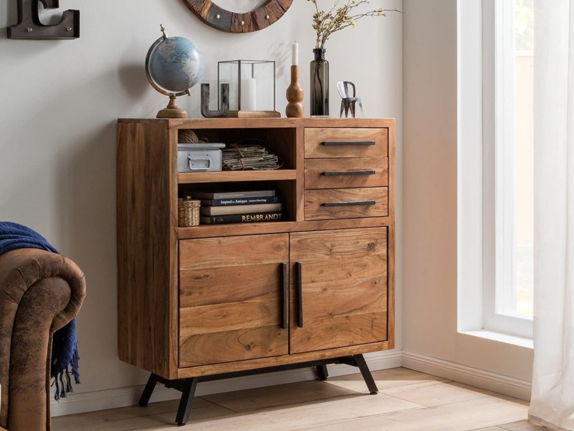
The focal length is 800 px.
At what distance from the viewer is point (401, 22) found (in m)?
3.52

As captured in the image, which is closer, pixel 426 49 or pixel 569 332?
pixel 569 332

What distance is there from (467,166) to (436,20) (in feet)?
2.05

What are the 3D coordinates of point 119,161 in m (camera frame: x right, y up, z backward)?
(-0.60, 0.19, -2.87)

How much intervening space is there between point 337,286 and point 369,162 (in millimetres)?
483

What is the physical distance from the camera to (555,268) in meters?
2.64

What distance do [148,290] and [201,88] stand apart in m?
0.78

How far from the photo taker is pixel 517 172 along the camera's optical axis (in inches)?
128

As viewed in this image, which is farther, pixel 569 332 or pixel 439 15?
pixel 439 15

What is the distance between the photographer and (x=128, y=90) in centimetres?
290

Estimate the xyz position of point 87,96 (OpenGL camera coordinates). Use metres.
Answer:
(-0.71, 0.42, -2.83)

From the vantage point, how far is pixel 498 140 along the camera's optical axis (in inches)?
129

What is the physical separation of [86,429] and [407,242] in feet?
5.24

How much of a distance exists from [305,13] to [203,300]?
130 cm

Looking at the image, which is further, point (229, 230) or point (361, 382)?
point (361, 382)

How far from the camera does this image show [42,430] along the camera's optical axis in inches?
78.6

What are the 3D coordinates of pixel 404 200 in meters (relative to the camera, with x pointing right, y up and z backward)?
(0.52, 0.06, -3.55)

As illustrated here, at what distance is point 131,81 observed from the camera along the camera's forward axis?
291cm

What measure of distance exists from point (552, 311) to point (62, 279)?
1593mm

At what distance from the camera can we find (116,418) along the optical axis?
2.81 meters

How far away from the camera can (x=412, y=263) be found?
3.52 meters
